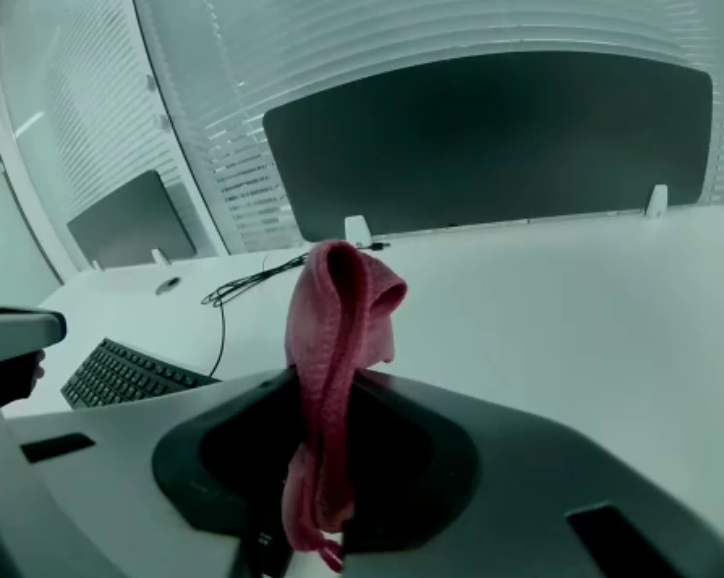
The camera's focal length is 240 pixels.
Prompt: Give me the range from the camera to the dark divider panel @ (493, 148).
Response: 28.9 cm

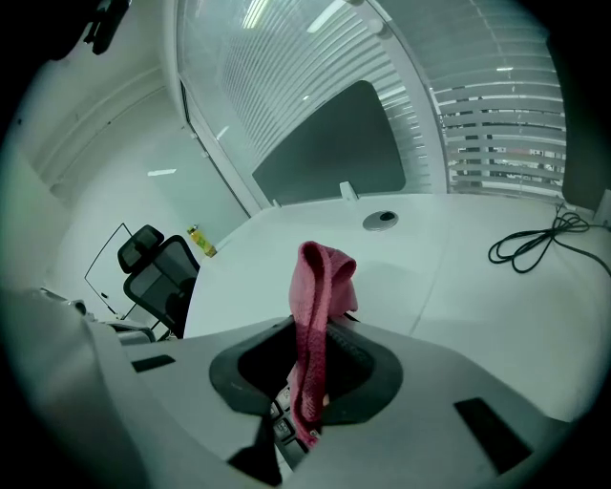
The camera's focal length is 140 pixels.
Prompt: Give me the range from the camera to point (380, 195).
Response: 33.4 cm

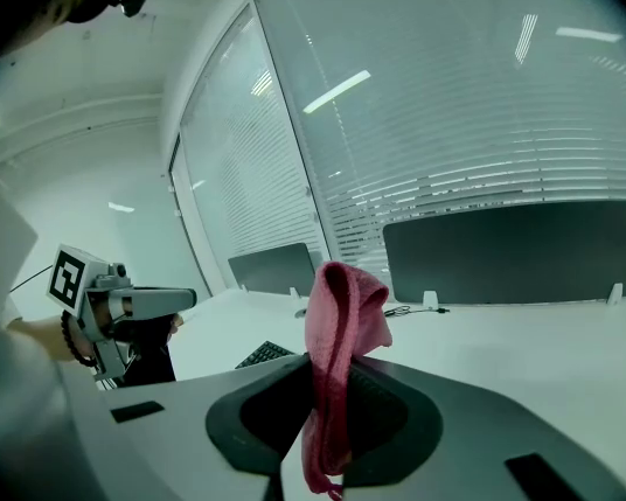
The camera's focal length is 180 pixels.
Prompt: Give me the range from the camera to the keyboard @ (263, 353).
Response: 43.9 cm

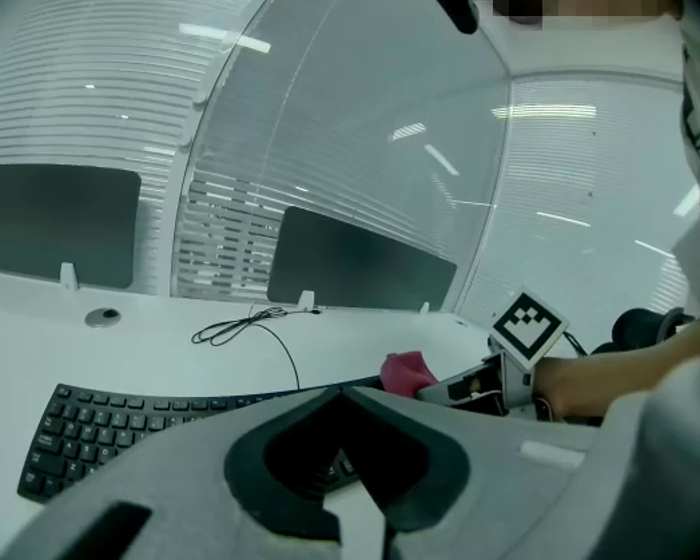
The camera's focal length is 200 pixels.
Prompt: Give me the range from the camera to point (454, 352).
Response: 55.5 cm

